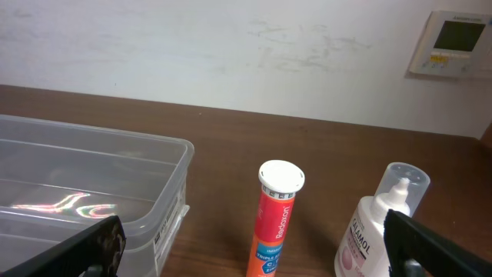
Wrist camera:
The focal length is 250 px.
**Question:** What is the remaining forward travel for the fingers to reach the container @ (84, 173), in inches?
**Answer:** 7.8 inches

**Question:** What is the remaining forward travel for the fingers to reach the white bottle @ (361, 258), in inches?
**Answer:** 3.3 inches

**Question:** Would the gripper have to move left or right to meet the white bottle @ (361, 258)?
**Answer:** Right

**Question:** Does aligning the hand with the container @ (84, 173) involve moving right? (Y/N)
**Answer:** N

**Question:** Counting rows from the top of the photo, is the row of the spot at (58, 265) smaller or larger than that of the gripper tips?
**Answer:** Larger

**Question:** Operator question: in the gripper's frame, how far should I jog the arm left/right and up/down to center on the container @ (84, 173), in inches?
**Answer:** 8.2 inches to the left, 4.1 inches down

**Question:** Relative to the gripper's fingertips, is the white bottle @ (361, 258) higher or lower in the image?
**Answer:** Lower

